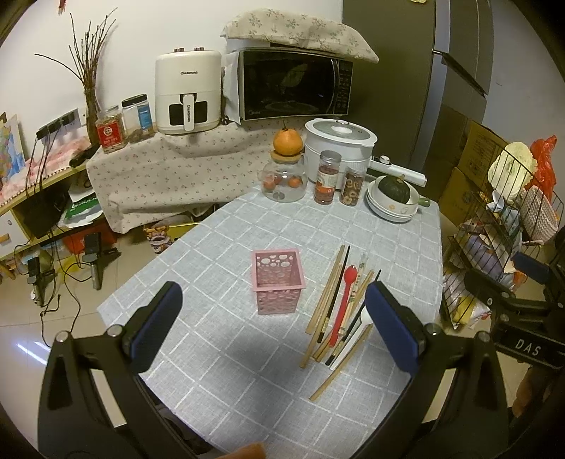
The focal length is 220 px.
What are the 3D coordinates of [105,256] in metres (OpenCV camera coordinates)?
(-0.730, 0.147, 0.734)

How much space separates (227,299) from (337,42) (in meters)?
0.844

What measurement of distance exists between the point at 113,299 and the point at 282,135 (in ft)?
1.842

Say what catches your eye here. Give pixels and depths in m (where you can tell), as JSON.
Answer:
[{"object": "white air fryer", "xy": [187, 95], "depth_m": 0.519}, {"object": "pink holder", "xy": [278, 282]}]

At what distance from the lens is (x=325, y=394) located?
25.3 centimetres

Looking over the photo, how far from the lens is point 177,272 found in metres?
0.420

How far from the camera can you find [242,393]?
0.254 m

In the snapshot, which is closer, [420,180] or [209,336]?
[209,336]

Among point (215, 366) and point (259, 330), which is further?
point (259, 330)

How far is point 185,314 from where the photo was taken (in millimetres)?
352

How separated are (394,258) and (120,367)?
54.2 centimetres

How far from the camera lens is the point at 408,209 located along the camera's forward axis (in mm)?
515

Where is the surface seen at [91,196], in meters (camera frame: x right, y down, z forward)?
(-0.705, -0.100, 0.624)

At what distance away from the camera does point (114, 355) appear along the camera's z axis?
0.165 ft

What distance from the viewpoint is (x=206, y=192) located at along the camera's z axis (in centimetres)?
75.0

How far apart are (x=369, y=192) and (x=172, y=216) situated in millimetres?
667

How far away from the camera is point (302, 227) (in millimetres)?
537

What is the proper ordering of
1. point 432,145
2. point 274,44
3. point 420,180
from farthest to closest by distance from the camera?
point 432,145 > point 420,180 > point 274,44
